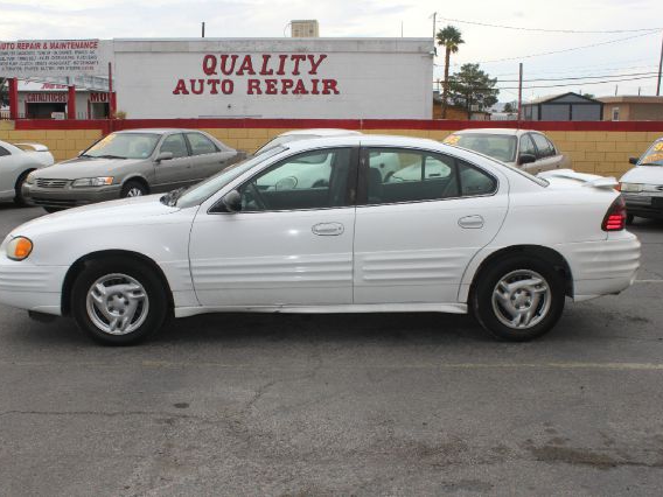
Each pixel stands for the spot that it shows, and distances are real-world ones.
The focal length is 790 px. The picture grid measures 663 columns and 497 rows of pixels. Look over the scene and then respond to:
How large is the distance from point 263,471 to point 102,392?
4.98 ft

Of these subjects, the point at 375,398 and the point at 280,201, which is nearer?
the point at 375,398

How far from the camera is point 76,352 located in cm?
562

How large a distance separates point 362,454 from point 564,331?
285 centimetres

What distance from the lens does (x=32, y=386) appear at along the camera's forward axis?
4916 mm

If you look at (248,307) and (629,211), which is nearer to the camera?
(248,307)

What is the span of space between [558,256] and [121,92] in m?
22.7

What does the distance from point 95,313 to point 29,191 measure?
7.80 metres

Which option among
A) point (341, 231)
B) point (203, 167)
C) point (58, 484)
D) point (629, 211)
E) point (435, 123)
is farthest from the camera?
point (435, 123)

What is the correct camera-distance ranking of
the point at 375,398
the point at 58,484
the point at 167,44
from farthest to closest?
the point at 167,44 → the point at 375,398 → the point at 58,484

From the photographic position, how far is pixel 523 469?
3.76m

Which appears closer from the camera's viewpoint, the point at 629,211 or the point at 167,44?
the point at 629,211

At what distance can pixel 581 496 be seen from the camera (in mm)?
3501

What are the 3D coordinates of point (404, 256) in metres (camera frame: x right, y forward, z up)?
(0.52, 5.64, -0.05)

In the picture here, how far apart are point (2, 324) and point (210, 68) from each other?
806 inches

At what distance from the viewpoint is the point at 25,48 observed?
2552cm

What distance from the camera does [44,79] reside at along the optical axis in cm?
2866

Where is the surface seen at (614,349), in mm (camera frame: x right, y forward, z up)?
(2053, 5760, -732)

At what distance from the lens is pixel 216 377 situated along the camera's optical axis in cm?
510

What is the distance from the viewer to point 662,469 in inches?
149

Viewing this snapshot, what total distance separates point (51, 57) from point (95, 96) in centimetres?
3023

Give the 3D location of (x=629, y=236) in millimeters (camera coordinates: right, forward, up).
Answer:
(2226, 5928, 91)

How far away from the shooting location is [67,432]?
13.7ft
